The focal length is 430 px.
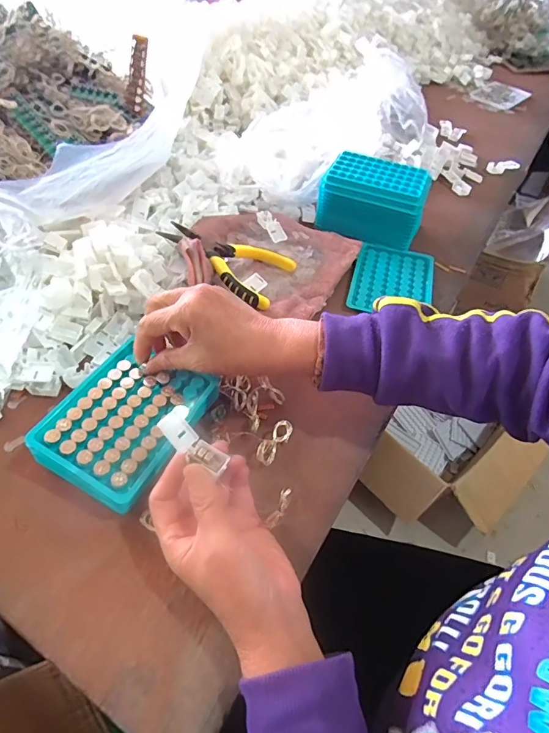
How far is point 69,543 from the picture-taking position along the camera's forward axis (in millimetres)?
326

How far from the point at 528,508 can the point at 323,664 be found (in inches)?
43.62

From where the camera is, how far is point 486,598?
29.5 centimetres

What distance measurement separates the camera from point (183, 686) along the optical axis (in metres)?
0.274

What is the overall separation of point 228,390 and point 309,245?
25.0 cm

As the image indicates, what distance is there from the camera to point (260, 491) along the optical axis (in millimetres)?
352

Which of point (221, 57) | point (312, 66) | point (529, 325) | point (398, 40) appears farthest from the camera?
point (398, 40)

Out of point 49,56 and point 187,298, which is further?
point 49,56

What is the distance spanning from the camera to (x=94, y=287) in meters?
0.437

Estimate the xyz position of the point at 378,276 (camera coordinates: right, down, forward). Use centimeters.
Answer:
(13.0, -11.3, 54.3)

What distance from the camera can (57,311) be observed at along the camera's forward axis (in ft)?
1.380

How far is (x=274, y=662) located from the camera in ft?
0.838

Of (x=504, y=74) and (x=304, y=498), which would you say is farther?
(x=504, y=74)

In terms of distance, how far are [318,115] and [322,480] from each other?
0.610 metres

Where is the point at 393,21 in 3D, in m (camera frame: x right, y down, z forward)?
(0.265, -0.768, 0.964)

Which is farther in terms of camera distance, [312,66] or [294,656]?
[312,66]

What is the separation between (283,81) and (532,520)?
3.894ft

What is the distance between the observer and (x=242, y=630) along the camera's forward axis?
26.0 cm

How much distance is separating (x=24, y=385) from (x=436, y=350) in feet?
1.169

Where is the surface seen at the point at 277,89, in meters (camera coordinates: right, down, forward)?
(0.006, -0.504, 0.786)

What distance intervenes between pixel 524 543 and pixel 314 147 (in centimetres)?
105.4

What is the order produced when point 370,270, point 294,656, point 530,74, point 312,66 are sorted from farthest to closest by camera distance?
1. point 530,74
2. point 312,66
3. point 370,270
4. point 294,656

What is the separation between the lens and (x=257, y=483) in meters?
0.357
